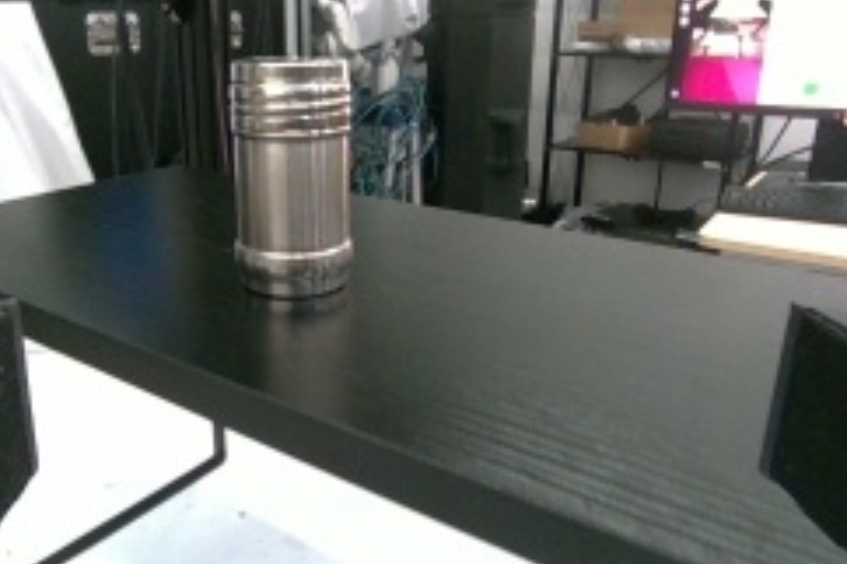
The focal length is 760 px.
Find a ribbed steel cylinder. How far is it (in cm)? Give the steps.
Position in the image: (295, 176)
Edge pixels: (292, 57), (292, 299)
Span in the image = 299 − 57 = 242 px
Physical span ≈ 8.1 cm
Distance = focal length × physical span / span in the image = 760 × 8.1 / 242 = 25.4 cm
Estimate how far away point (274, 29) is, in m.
2.559
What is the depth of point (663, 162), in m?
3.105
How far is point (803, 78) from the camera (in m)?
1.382
